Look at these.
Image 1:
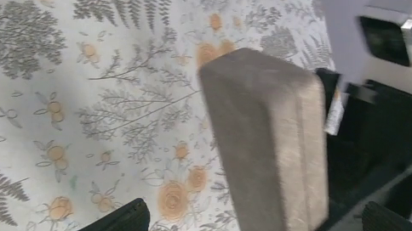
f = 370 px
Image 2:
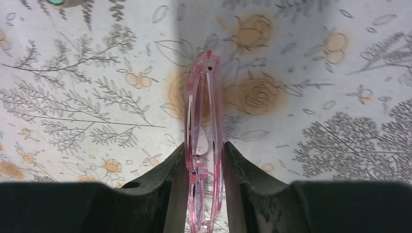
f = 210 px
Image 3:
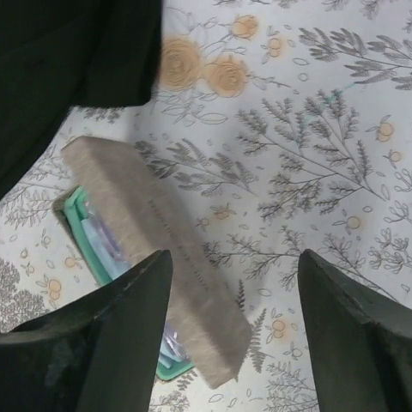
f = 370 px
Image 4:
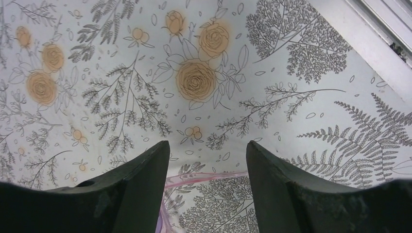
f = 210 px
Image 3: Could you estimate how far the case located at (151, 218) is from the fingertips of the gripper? 8.5 cm
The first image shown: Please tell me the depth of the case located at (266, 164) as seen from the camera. 18.6 cm
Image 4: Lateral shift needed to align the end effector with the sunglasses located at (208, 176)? right: 0.2 cm
